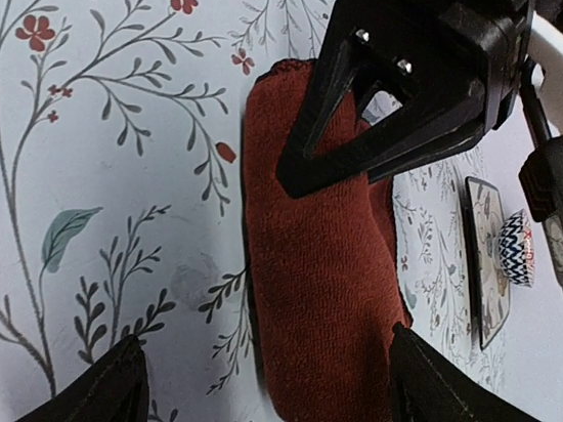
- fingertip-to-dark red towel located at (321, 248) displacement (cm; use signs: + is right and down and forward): +2, -1, +3
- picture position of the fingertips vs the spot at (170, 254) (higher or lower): lower
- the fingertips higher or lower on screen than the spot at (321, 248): lower
